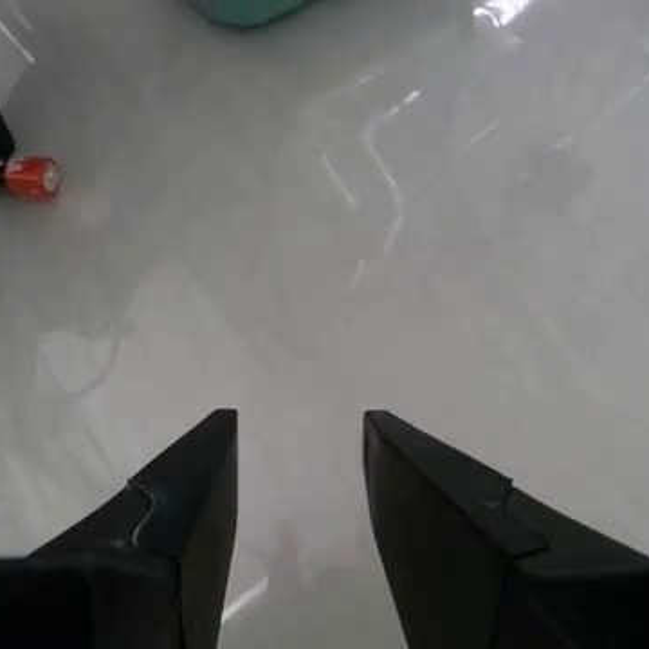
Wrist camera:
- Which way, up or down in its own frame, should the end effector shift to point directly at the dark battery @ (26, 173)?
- Up
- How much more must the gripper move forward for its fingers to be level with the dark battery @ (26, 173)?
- About 12.2 centimeters
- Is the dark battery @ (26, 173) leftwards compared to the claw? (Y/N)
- Y
